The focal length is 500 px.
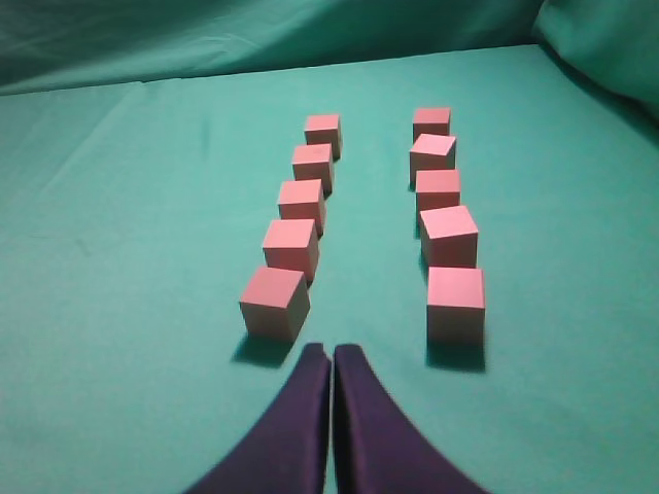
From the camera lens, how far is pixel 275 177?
0.43 metres

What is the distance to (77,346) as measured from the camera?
0.30 metres

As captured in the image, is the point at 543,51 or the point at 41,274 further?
the point at 543,51

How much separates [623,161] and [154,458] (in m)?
0.38

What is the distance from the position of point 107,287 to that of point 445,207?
23.8 cm

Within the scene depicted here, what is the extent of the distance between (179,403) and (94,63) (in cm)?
56.7

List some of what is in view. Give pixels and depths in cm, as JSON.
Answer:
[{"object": "green table", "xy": [123, 258], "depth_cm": 36.9}]

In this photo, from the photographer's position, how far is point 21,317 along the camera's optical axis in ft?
1.08

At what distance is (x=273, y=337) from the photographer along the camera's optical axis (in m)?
0.29

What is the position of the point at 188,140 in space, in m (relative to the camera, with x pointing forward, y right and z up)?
(0.513, -0.145, 0.089)

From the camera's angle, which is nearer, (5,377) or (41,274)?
(5,377)

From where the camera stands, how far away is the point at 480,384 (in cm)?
25.3

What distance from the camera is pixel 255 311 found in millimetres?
284

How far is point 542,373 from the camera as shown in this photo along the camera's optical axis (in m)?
0.25

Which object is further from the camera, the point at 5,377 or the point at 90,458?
the point at 5,377

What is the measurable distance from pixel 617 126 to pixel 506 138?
9.3 centimetres

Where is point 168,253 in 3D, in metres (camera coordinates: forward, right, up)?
(0.367, -0.119, -0.018)

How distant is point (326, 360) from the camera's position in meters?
0.10
